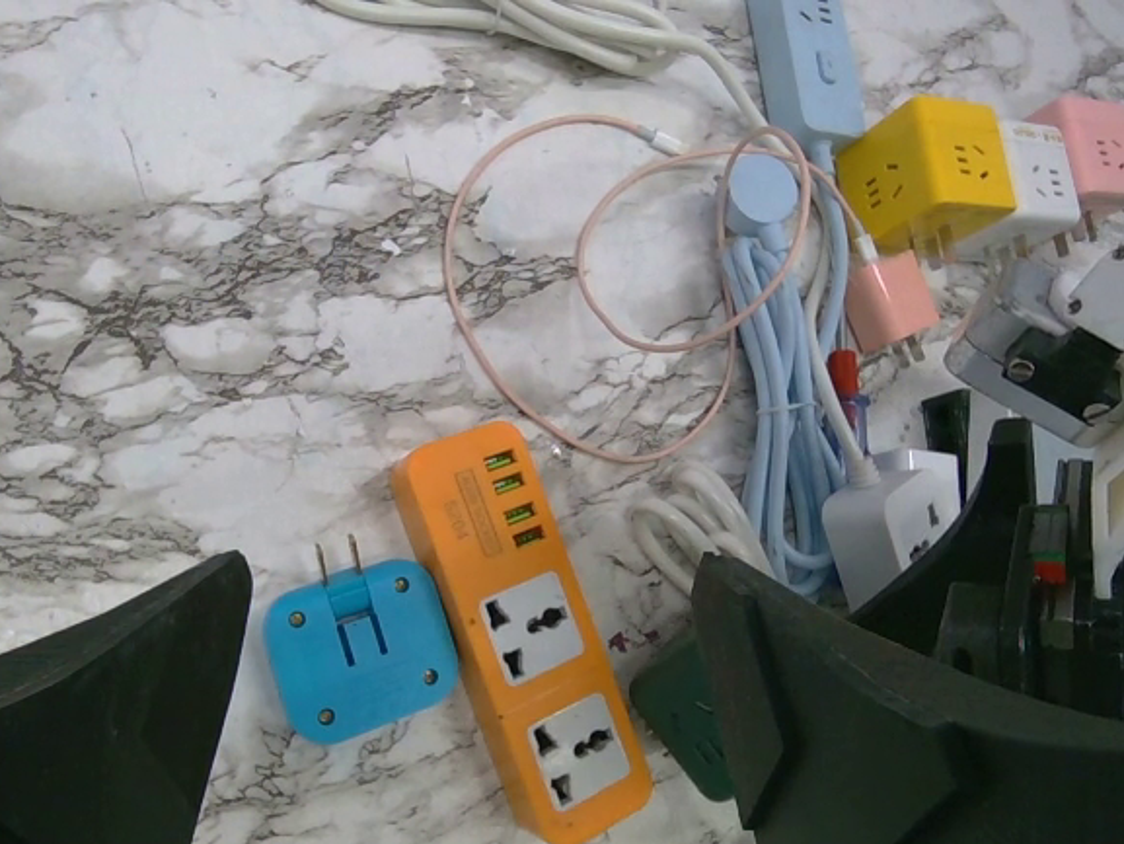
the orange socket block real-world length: 6.2 inches.
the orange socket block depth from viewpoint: 11.3 inches.
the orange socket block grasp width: 2.0 inches.
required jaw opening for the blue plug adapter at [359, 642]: 2.5 inches.
